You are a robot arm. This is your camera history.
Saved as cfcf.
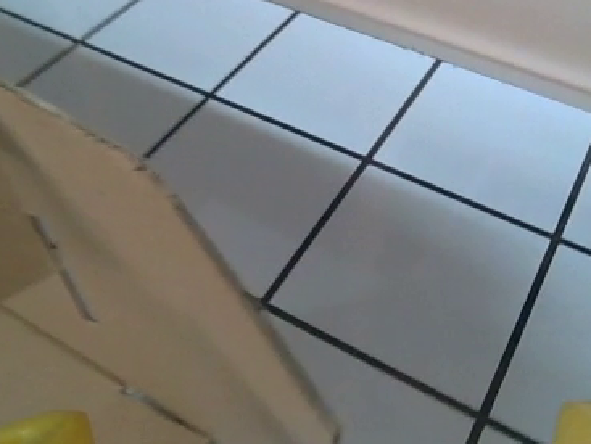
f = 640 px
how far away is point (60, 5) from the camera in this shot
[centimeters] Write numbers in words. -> Forty-two centimetres.
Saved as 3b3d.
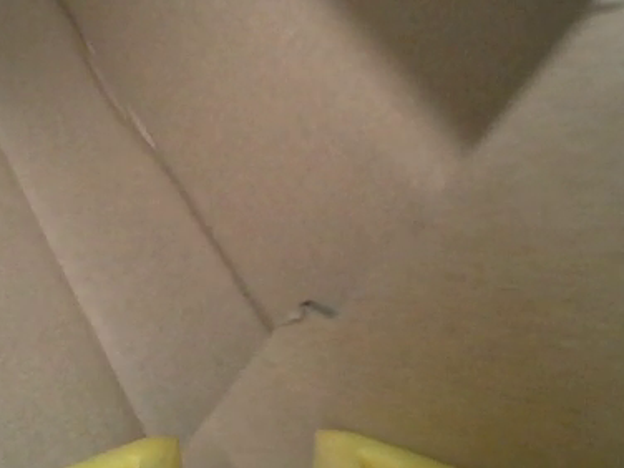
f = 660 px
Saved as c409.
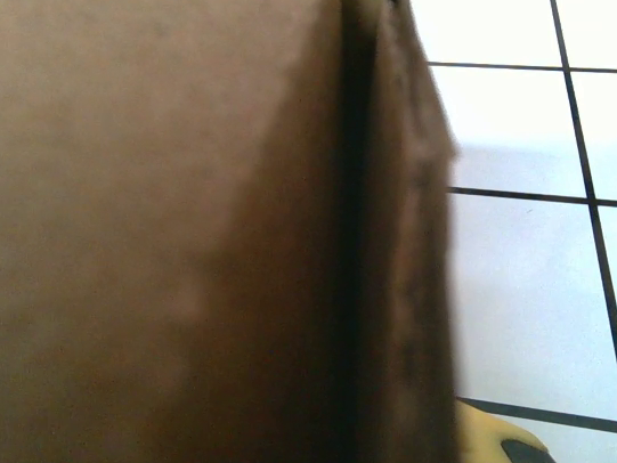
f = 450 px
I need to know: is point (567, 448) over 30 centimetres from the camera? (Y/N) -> N.
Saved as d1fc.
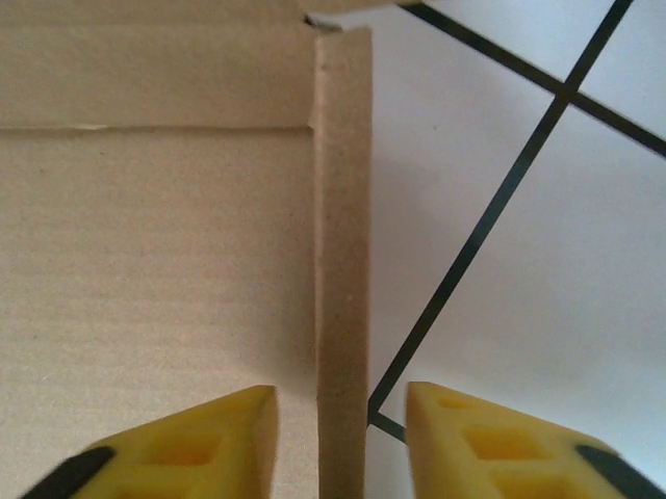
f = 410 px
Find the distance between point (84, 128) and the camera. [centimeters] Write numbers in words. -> Eleven centimetres.
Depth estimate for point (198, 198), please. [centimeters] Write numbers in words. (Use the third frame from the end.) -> Twenty-two centimetres.
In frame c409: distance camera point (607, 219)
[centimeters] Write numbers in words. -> Twenty centimetres.
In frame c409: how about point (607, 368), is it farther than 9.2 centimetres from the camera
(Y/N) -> Y.
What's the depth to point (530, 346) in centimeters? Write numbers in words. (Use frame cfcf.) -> Twenty-six centimetres.
